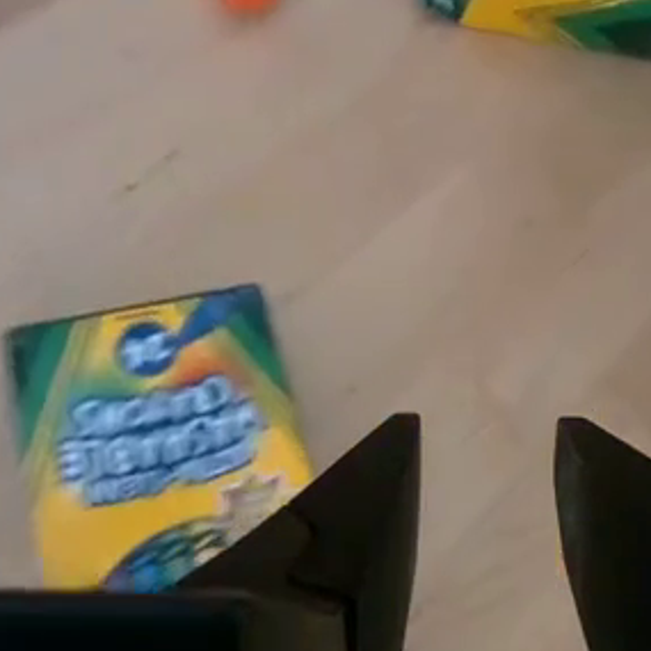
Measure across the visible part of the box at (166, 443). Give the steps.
Real size ≈ 7.1 cm
Edges: (28, 469), (295, 419)
Apparent size = sqrt((295 - 28)^2 + (469 - 419)^2) = 272 px
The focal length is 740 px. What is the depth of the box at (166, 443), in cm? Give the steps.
Distance from the camera = focal length * real size / apparent size = 740 * 7.1 / 272 = 19.3 cm
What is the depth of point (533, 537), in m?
0.25
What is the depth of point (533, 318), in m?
0.27
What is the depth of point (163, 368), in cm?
20.7
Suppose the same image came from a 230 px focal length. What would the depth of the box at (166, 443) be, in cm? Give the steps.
Distance from the camera = focal length * real size / apparent size = 230 * 7.1 / 272 = 6.0 cm
